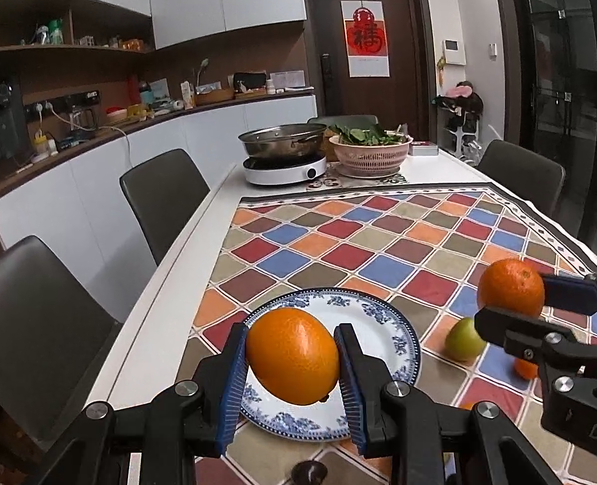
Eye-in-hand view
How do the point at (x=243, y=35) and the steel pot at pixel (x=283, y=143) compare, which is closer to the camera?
the steel pot at pixel (x=283, y=143)
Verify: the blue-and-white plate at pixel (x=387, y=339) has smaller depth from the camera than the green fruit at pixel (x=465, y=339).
no
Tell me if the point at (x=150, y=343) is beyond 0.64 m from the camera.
no
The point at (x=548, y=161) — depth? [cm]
63.5 cm
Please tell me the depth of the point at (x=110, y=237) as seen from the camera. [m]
1.032 m
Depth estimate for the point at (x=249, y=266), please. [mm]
512 mm
